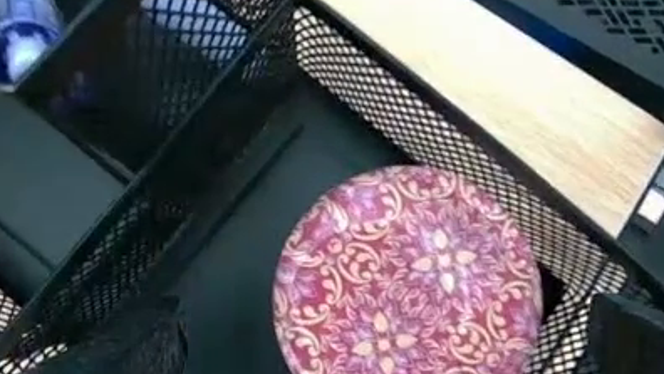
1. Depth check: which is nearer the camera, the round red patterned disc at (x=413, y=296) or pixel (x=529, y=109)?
round red patterned disc at (x=413, y=296)
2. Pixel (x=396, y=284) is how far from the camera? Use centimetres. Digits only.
12.1
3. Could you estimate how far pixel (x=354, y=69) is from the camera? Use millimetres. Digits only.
134
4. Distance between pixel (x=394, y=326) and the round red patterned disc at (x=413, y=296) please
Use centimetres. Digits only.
0.8
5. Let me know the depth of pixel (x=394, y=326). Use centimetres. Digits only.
12.0
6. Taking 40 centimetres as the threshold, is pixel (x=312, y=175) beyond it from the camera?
nope
